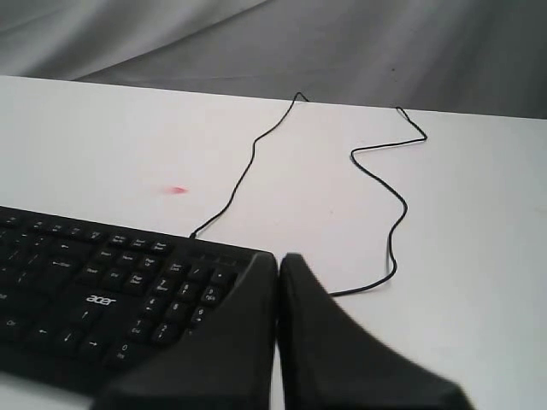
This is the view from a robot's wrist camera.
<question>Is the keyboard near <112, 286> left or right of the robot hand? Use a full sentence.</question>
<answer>From the hand's current position, the keyboard near <112, 286> is to the left.</answer>
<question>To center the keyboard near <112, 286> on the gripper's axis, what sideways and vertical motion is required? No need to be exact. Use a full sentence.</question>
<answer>Aligning the claw with the keyboard near <112, 286> in the gripper frame takes 5 in left and 4 in down.</answer>
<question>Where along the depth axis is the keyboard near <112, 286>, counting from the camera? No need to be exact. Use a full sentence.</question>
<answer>In camera coordinates, the keyboard near <112, 286> has a depth of 13 in.</answer>
